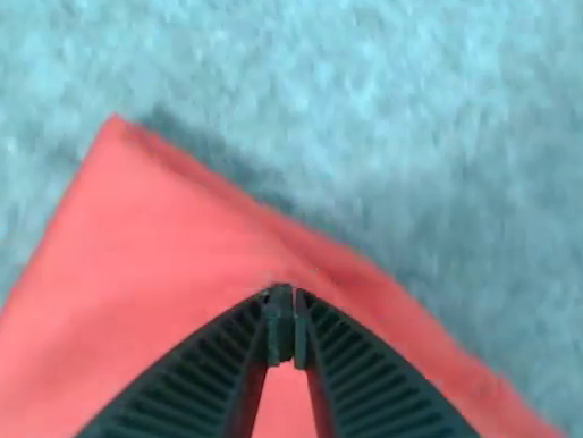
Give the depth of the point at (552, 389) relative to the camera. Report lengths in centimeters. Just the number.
16.6
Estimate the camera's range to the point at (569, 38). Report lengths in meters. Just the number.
0.129
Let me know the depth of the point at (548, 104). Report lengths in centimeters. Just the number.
13.5
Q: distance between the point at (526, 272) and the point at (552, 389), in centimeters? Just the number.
4.6
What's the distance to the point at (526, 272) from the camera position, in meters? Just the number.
0.152
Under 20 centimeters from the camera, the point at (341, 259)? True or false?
true
